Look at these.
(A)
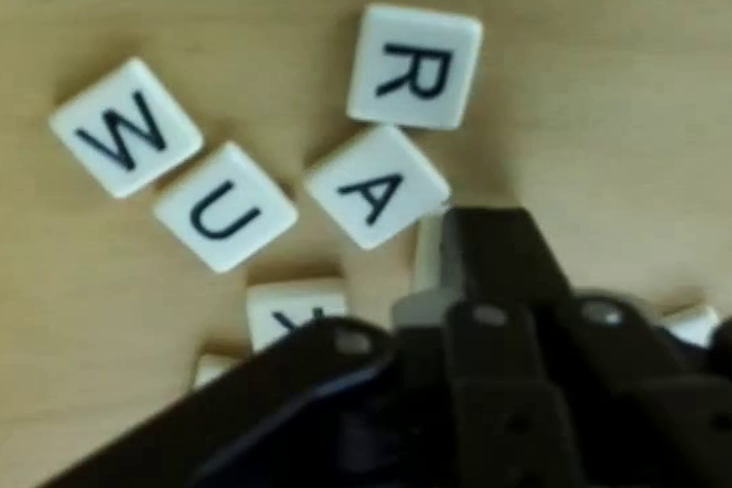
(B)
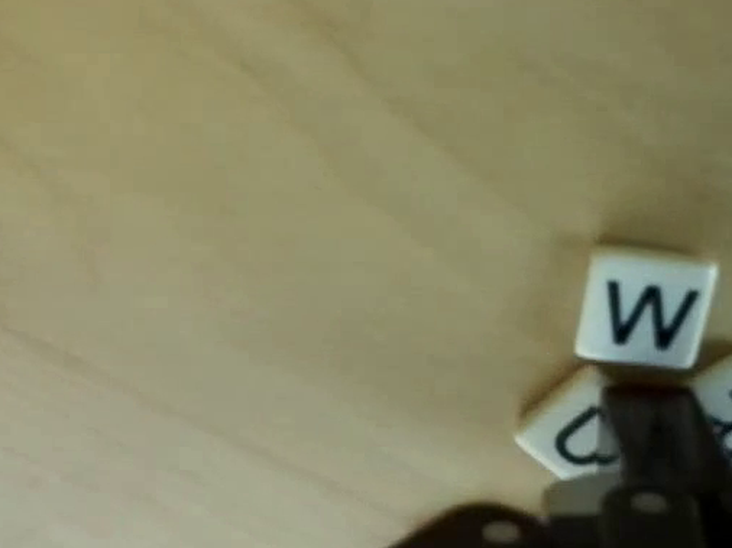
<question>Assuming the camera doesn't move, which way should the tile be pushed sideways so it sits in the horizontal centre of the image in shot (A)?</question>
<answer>right</answer>
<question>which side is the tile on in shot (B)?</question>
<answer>right</answer>
